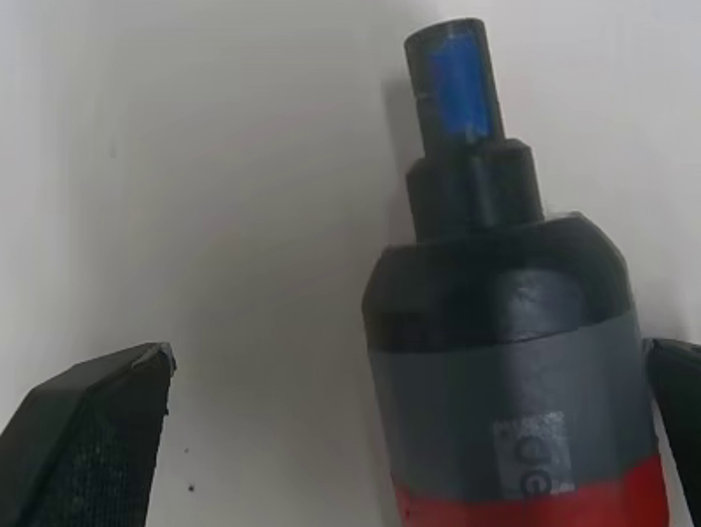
[request] What's the camera depth reading for the point at (283, 417)?
[reply] 10.4cm.
[request] What's the camera depth reading for the point at (375, 359)?
[reply] 8.9cm.
[request] What's the camera depth reading for the point at (357, 9)?
[reply] 10.3cm.
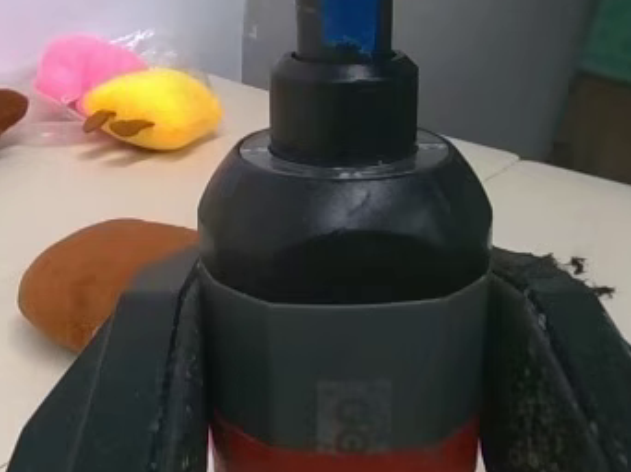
[request] What's the camera depth reading for the point at (233, 436)?
[reply] 8.5cm.
[request] What's the camera depth reading for the point at (321, 330)?
[reply] 7.5cm.
[request] What's the camera depth reading for the point at (285, 406)?
[reply] 7.9cm.
